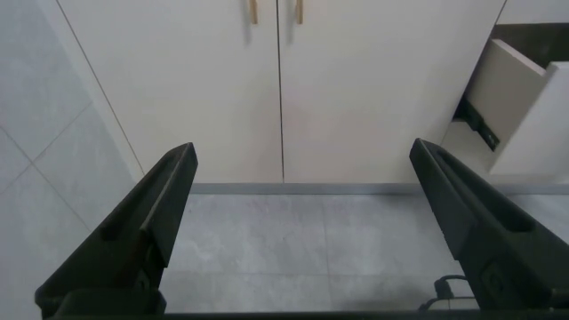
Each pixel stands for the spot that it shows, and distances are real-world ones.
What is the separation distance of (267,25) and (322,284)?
0.642 metres

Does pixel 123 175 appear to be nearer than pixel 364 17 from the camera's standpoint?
No

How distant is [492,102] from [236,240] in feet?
2.404

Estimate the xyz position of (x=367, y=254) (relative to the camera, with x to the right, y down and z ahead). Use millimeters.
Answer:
(246, 257, 825)

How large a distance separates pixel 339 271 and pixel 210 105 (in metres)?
0.556

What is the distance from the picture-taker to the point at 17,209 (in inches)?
19.53

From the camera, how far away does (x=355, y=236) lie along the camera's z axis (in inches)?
34.18

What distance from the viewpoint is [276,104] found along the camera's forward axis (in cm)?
67.8

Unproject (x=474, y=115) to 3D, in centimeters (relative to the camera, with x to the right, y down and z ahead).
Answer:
(43.2, -11.2, 63.7)

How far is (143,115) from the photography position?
703 millimetres

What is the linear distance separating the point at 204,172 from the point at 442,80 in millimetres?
649

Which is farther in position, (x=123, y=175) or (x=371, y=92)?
(x=123, y=175)

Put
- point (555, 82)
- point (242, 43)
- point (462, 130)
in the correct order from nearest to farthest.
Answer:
point (555, 82) → point (242, 43) → point (462, 130)

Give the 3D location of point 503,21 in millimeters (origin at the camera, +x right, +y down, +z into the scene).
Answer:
(423, -273, 538)

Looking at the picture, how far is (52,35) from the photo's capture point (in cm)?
55.7

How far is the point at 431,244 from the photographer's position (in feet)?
2.750

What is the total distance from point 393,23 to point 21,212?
759 millimetres

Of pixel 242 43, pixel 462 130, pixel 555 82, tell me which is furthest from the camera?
pixel 462 130

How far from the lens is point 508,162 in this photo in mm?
577

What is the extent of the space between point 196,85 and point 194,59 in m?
0.063

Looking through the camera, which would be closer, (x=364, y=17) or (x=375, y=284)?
(x=364, y=17)

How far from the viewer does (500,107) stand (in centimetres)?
55.1

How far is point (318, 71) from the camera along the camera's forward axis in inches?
24.32
